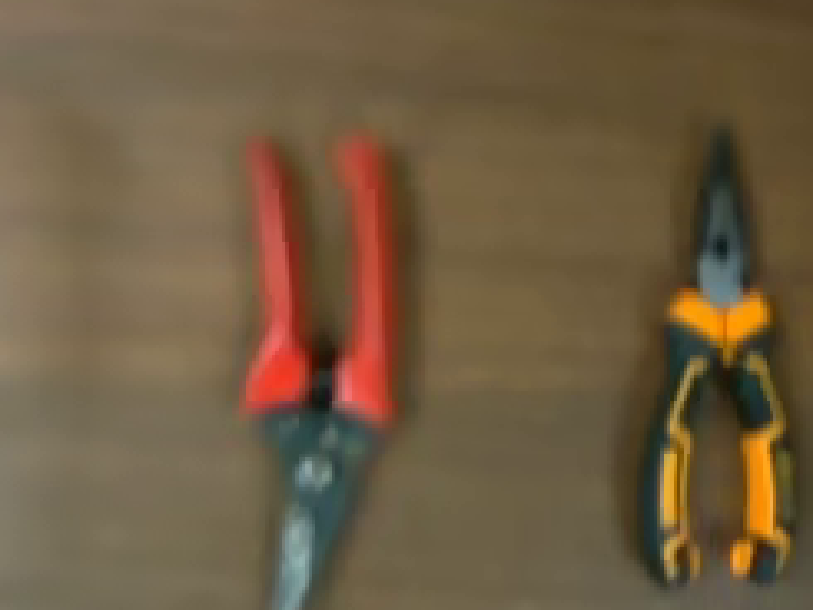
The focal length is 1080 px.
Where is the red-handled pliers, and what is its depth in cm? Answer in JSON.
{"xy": [313, 396], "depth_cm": 37.4}
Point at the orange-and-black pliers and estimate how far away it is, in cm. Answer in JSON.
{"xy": [718, 319], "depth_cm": 37.7}
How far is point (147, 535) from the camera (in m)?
0.38
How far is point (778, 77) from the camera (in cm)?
39.1
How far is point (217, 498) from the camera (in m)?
0.38
